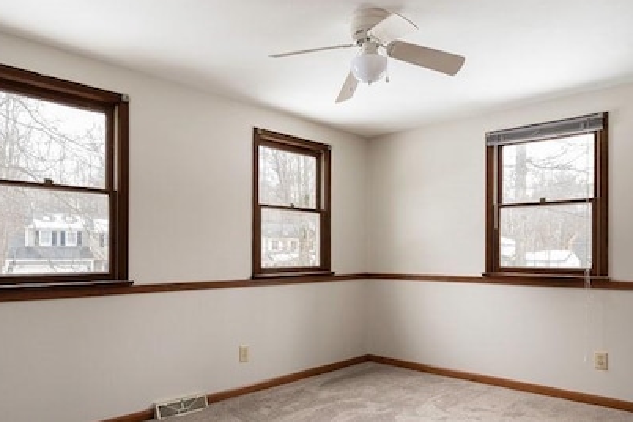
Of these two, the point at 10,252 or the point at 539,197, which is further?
the point at 539,197

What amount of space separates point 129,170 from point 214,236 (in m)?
0.81

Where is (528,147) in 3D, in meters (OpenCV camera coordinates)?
(1.78, -0.53, 4.10)

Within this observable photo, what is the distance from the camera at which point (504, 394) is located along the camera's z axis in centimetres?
377

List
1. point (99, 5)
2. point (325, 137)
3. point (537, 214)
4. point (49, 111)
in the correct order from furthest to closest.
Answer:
point (325, 137), point (537, 214), point (49, 111), point (99, 5)

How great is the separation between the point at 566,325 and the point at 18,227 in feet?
12.7

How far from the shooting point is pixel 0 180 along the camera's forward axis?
2823 millimetres

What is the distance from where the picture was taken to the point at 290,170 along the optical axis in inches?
179

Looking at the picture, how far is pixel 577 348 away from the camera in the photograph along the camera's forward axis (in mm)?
3623

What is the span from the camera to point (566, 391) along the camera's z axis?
11.9 feet

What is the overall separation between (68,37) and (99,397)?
2199 millimetres

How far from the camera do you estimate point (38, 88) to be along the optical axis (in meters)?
3.02

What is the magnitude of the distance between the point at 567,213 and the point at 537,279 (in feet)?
1.87

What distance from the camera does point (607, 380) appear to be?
136 inches

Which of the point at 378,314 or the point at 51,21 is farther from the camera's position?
the point at 378,314

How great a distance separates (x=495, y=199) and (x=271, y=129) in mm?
2037

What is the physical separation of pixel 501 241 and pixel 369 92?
172 cm

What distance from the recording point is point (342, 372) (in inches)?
180

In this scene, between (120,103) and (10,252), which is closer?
(10,252)

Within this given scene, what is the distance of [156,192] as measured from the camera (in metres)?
3.49

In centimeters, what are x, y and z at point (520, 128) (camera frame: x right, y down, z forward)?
(170, -68, 407)

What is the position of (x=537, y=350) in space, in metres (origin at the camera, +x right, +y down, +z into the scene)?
(1.81, 1.14, 3.83)

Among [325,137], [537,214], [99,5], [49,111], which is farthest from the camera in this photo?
[325,137]
